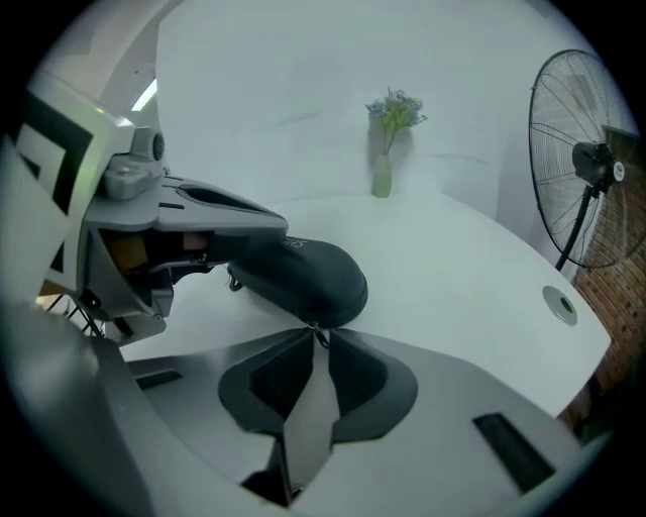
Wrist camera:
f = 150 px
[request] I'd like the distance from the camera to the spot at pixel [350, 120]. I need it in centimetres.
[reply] It's roughly 38.7 centimetres from the lens.
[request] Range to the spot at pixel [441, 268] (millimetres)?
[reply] Looks like 166 millimetres.
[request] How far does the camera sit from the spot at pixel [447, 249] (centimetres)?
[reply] 19.2 centimetres from the camera.
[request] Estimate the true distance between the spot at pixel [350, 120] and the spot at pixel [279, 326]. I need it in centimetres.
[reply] Roughly 56.9 centimetres.
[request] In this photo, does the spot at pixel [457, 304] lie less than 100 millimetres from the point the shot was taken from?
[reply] No
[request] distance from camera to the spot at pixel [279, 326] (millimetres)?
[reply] The spot at pixel [279, 326] sits about 137 millimetres away.
